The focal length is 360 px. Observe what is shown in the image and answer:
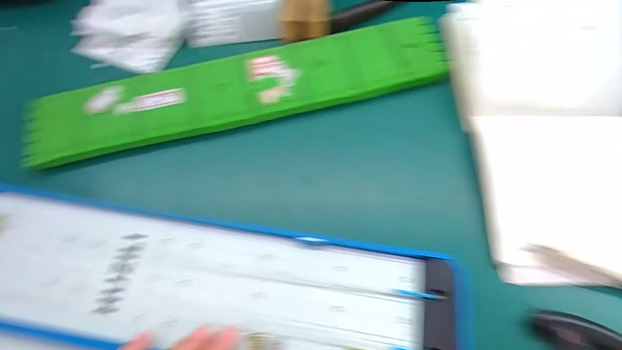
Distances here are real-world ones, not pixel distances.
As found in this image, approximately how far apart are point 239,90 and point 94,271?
0.17 meters

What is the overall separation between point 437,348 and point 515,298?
6.5 centimetres

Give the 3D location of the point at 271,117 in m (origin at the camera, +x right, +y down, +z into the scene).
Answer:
(-0.033, -0.048, 0.294)

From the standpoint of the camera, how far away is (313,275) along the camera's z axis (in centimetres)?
23.4

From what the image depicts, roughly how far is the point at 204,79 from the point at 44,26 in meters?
0.26

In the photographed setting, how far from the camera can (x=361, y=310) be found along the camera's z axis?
0.23 metres

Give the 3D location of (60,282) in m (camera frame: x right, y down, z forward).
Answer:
(-0.170, 0.073, 0.242)

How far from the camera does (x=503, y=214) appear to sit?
25.1 centimetres

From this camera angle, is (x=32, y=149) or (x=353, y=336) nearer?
(x=353, y=336)

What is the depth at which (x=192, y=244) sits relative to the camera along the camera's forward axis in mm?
251

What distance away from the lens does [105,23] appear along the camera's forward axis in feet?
1.09

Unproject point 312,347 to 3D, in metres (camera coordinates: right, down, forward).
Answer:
(0.001, 0.105, 0.217)

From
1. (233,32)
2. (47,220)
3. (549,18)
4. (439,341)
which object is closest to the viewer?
(439,341)

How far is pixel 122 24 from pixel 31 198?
0.596ft

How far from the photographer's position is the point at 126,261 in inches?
9.56

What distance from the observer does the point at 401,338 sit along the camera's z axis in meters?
0.22

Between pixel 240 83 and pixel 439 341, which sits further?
pixel 240 83

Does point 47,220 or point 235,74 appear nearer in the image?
point 47,220

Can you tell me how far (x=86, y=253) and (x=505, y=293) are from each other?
0.28m

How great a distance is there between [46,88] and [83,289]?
0.29 m

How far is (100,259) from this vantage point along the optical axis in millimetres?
244

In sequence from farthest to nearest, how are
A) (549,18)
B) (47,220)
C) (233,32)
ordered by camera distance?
(233,32) > (549,18) > (47,220)

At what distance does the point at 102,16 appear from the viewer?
334 millimetres
